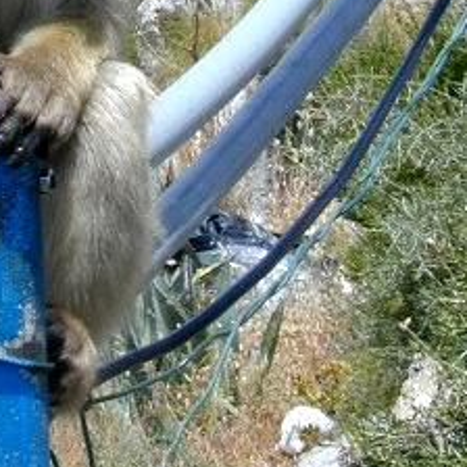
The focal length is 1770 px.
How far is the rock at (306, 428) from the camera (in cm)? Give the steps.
Endpoints: (279, 430), (334, 430)
True size ≈ 17.9 cm
Apparent size = 334 - 279 = 55 px
Depth = focal length · true size / apparent size = 1770 · 17.9 / 55 = 576.1 cm
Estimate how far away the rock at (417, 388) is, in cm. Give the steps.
Endpoints: (430, 356), (402, 422)
True size ≈ 21.3 cm
Apparent size = √((430 - 402)² + (422 - 356)²) = 72 px
Depth = focal length · true size / apparent size = 1770 · 21.3 / 72 = 523.6 cm
